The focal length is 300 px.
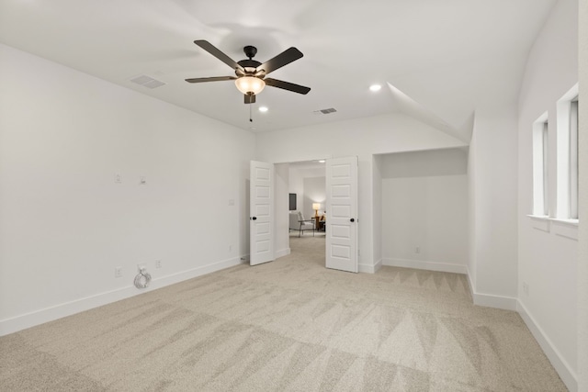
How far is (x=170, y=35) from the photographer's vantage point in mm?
2867

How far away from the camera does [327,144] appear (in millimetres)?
5832

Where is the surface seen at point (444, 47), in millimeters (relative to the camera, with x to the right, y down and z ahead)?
(1511, -1498, 3020)

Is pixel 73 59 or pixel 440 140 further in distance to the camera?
pixel 440 140

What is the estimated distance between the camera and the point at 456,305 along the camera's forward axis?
3707 millimetres

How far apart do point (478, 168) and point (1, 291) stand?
5.40m

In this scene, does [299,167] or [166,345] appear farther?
[299,167]

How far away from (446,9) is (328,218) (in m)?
3.85

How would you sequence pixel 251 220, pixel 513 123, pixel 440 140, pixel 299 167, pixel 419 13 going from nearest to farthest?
pixel 419 13
pixel 513 123
pixel 440 140
pixel 251 220
pixel 299 167

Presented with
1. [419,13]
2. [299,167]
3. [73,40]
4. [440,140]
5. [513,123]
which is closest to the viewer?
[419,13]

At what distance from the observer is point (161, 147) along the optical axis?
4590 millimetres

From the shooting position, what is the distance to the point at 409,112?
4.80m

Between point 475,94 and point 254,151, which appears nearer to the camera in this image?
point 475,94

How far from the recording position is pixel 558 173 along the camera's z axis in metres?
2.39

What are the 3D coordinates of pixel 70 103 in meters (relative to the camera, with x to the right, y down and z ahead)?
(-2.64, -1.10, 3.54)

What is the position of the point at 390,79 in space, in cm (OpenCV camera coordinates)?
(123, -148, 379)

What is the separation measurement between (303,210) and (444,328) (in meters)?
10.4

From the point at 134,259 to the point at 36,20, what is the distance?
113 inches

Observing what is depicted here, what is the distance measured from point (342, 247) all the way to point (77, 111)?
14.6 feet

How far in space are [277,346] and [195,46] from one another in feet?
9.95

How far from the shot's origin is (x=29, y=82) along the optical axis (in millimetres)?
3225

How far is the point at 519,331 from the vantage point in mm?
2967

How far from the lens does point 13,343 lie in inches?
110
